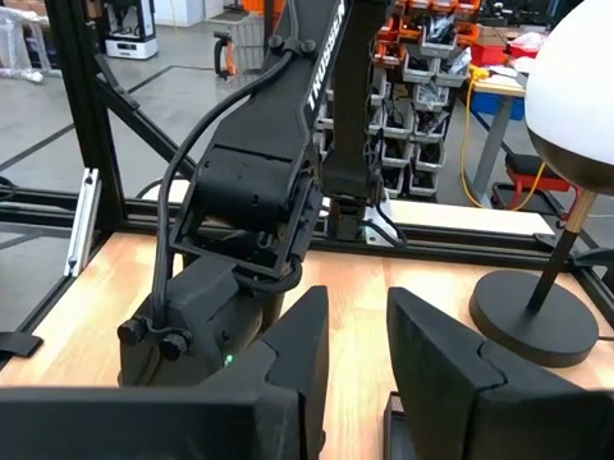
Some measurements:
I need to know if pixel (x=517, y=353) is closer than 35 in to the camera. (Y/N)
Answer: Y.
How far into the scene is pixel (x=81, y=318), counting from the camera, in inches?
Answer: About 19.1 in.
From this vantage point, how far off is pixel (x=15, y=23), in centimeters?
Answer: About 366.8 cm.
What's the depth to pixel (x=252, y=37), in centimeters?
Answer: About 243.0 cm.
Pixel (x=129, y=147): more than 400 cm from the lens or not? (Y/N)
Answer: N.
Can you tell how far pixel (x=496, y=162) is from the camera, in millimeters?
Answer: About 2812 mm.
